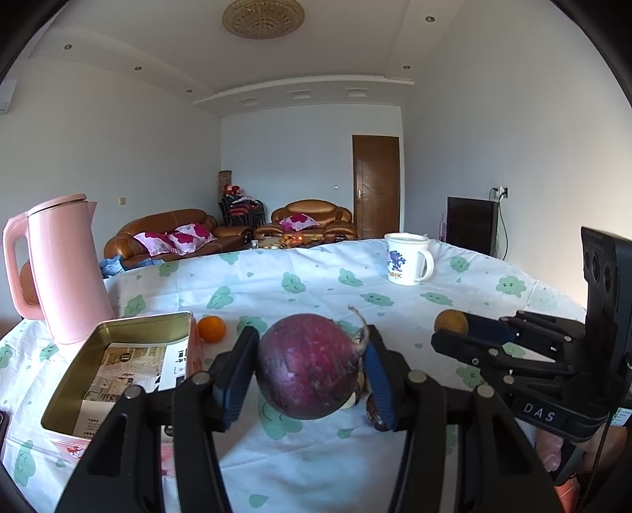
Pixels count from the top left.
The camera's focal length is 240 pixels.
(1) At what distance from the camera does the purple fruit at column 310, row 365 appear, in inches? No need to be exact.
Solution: 4in
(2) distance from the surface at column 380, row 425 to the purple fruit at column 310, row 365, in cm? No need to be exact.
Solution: 12cm
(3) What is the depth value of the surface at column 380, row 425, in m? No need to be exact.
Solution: 0.16m
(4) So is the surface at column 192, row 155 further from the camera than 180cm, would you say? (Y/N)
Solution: Y
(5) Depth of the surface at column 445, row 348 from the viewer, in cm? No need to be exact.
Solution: 14cm
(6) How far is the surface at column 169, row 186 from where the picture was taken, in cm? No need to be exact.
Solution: 298cm
